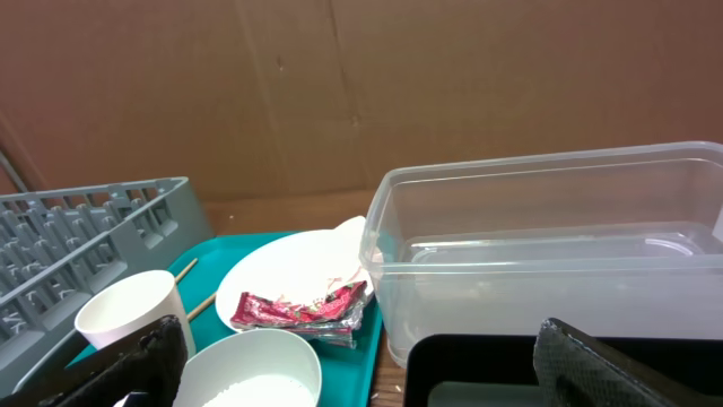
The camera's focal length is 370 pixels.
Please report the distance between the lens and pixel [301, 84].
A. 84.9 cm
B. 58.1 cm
B
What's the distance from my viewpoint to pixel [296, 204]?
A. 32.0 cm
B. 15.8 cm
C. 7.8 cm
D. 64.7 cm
D
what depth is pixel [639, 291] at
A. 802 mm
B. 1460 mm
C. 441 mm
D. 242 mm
D
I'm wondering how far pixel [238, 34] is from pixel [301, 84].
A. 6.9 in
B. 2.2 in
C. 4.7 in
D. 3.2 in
C
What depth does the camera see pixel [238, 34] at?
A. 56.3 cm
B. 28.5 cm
A
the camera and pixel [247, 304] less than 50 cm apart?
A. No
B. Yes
B
